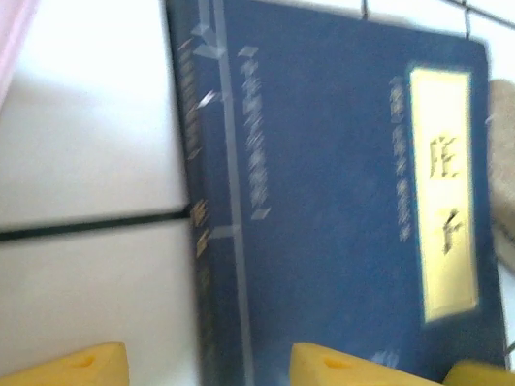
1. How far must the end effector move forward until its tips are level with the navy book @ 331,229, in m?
0.037 m.
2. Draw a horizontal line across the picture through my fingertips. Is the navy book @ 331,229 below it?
No.
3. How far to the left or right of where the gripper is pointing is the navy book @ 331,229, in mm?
38 mm to the right.
